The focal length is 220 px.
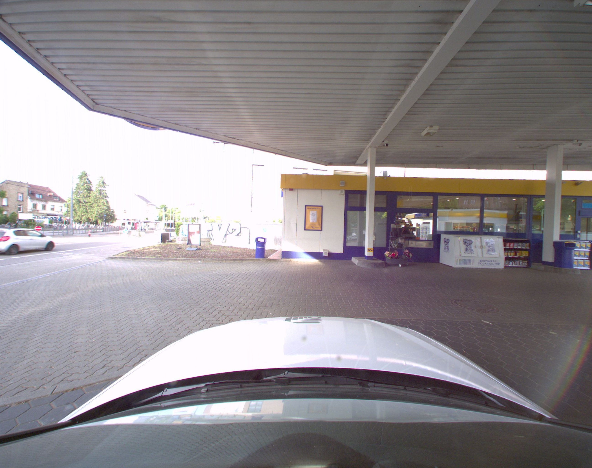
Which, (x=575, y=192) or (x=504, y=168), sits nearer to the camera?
(x=575, y=192)

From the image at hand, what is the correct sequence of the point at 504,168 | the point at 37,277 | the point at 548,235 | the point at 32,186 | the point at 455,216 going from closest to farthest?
the point at 37,277
the point at 548,235
the point at 504,168
the point at 455,216
the point at 32,186

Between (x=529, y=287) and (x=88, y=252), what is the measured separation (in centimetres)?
2194

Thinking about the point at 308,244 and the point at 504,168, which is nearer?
the point at 308,244

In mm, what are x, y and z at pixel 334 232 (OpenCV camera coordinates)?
(1460, 7, 9360)

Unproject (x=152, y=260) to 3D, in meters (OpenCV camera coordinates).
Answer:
(-6.78, 1.25, 10.16)

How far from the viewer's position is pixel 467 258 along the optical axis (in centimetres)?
826

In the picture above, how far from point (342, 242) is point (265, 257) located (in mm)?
3371

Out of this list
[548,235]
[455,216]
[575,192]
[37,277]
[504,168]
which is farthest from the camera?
[455,216]

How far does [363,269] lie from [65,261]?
45.8 ft

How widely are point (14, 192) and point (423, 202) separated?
95154mm

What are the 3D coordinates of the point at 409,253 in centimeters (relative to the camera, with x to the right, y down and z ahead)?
(409, 75, 828)

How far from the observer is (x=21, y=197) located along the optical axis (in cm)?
6052

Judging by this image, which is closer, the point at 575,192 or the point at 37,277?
the point at 37,277

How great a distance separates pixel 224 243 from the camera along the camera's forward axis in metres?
17.6

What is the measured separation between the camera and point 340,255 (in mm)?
9356

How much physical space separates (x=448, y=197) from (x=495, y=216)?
239 inches

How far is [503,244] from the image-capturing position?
28.5 feet

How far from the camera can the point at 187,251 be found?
12.2 m

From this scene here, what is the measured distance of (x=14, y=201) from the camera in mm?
58811

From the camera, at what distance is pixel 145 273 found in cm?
752

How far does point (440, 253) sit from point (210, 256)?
9951mm

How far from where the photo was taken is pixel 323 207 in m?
9.36
